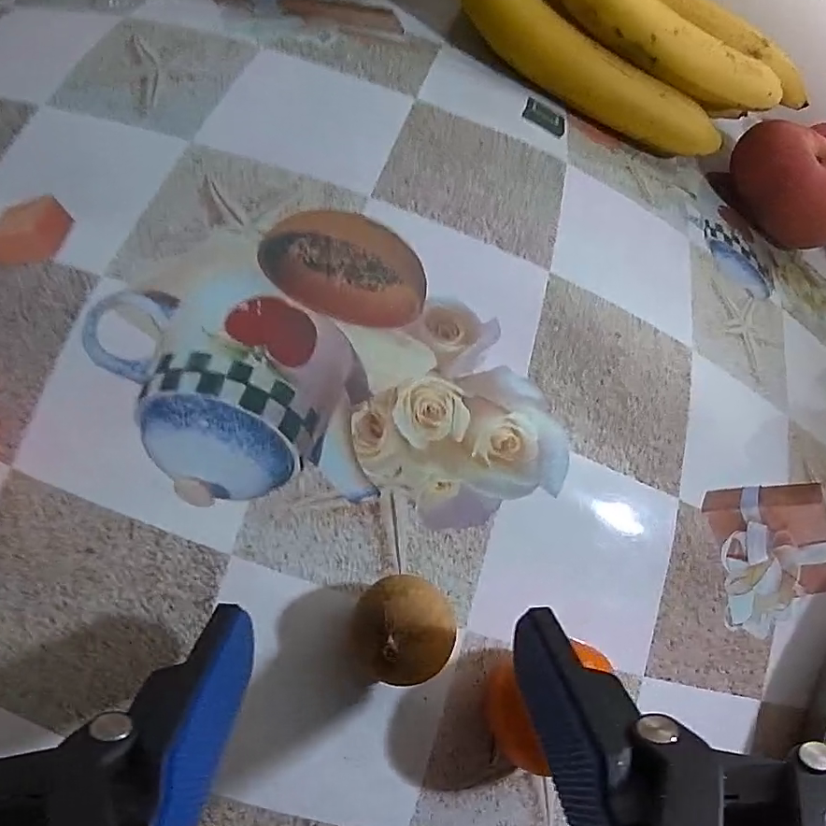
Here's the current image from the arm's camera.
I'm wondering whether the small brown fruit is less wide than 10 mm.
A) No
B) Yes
A) No
